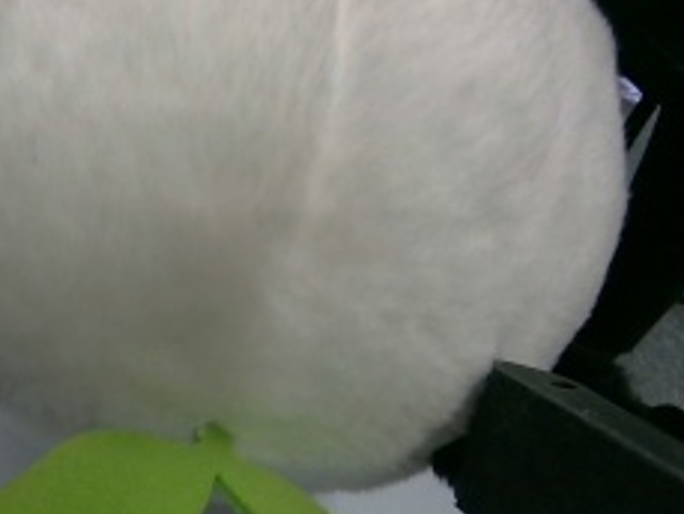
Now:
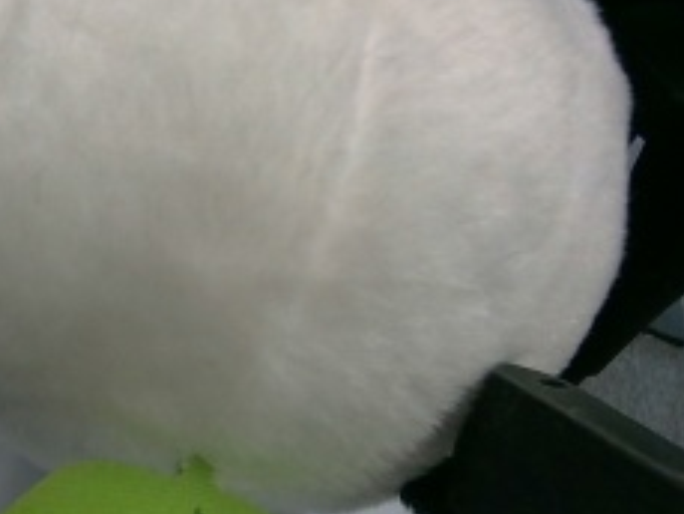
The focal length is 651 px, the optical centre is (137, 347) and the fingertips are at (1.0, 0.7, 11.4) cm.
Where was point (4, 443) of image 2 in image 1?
[17, 434]
